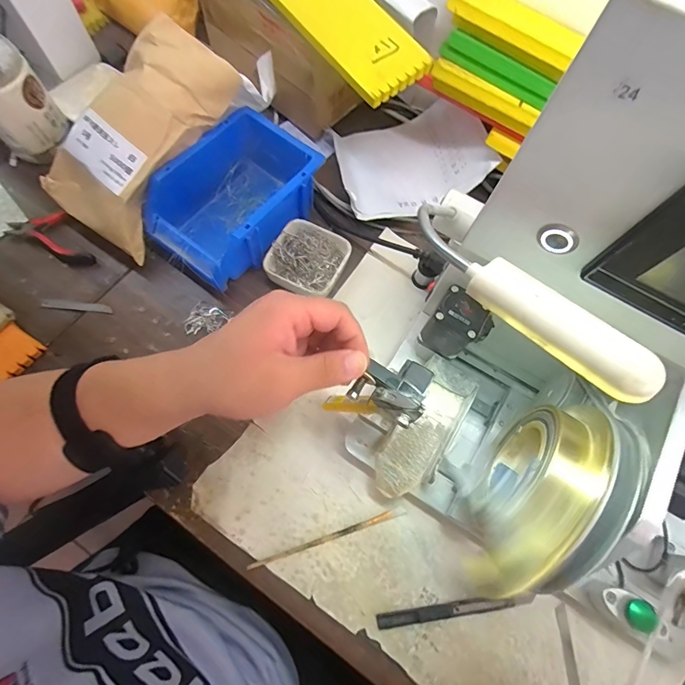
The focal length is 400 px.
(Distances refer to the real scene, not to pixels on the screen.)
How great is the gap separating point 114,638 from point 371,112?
2.131 feet

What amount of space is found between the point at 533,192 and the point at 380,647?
0.379 meters

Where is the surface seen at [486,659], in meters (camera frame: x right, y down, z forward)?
(0.127, 0.280, 0.350)

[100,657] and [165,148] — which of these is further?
[165,148]

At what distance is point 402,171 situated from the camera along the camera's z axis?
20.35 inches

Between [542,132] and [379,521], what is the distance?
33.9cm

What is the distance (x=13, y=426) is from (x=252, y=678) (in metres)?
0.293

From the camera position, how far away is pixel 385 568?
0.370 metres

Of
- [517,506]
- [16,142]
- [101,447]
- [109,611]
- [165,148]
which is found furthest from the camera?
[16,142]

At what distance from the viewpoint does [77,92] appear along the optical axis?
542 millimetres

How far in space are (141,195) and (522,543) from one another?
45.6 cm

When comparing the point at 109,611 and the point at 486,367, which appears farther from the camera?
the point at 486,367

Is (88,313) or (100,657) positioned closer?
(100,657)

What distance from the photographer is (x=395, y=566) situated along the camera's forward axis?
372mm

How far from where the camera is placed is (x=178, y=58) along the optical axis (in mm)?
397

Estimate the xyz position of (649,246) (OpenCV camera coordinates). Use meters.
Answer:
(0.147, -0.046, 0.190)

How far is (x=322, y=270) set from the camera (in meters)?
0.445

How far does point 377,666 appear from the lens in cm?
34.7

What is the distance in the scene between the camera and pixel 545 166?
0.639 ft

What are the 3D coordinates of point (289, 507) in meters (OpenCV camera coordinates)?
(-0.051, 0.160, 0.384)

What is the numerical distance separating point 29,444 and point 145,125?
314 millimetres

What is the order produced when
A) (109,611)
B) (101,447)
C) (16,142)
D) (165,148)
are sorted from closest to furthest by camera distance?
1. (101,447)
2. (109,611)
3. (165,148)
4. (16,142)

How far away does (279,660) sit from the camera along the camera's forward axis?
387mm
